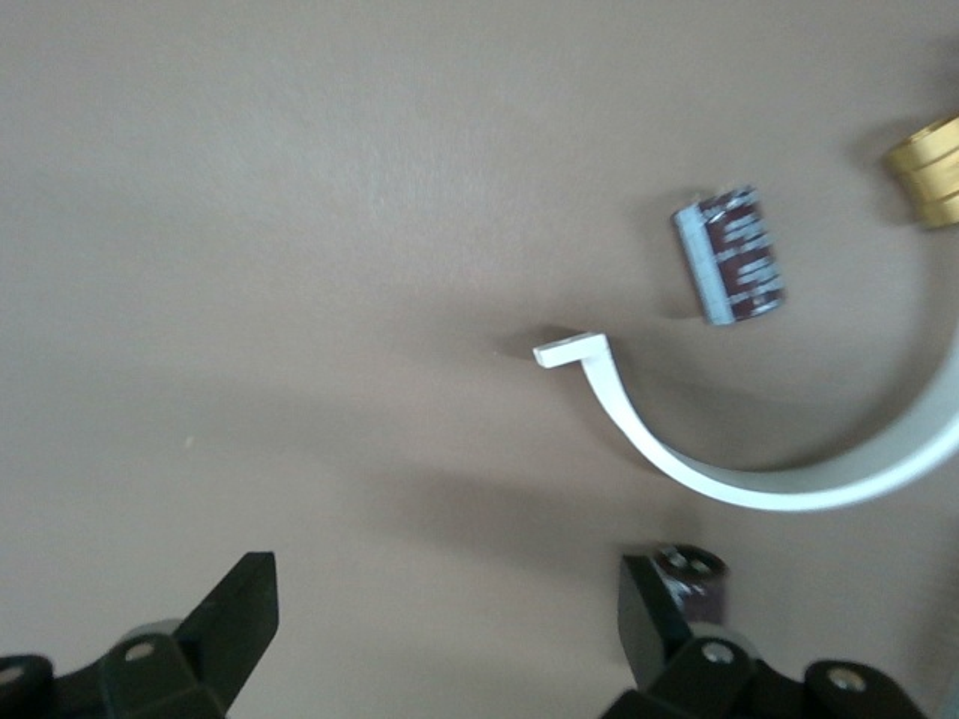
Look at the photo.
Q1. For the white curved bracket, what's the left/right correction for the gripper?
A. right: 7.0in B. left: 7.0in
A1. A.

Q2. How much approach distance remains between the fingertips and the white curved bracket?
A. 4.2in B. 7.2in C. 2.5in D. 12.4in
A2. C.

